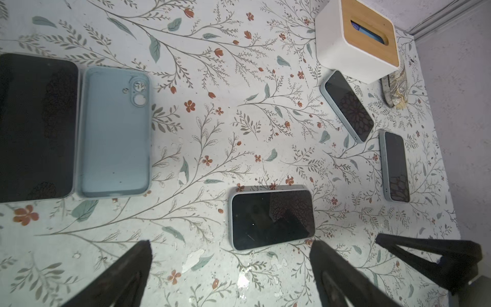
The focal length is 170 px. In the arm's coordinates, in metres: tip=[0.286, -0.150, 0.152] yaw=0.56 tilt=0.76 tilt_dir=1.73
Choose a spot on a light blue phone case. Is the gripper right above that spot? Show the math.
Light blue phone case: pixel (113, 165)
Spot straight below the gripper: (196, 216)
Error right in the image ≈ -0.100 m
Error up in the image ≈ 0.058 m
Image right, in the arm's axes = (cos(yaw), sin(yaw)) = (cos(0.56), sin(0.56)) = (0.847, 0.531)
Image up, in the arm's axes = (-sin(yaw), cos(yaw)) = (-0.531, 0.847)
Move = error right * image right + error up * image up = -0.100 * (0.847, 0.531) + 0.058 * (-0.531, 0.847) = (-0.115, -0.004) m
Goal = tip + move = (0.286, -0.150) + (-0.115, -0.004) = (0.171, -0.154) m
Length of the move = sqrt((-0.115)^2 + (-0.004)^2) = 0.115 m
Lined up (within 0.02 m)? 0.115 >= 0.02, so no
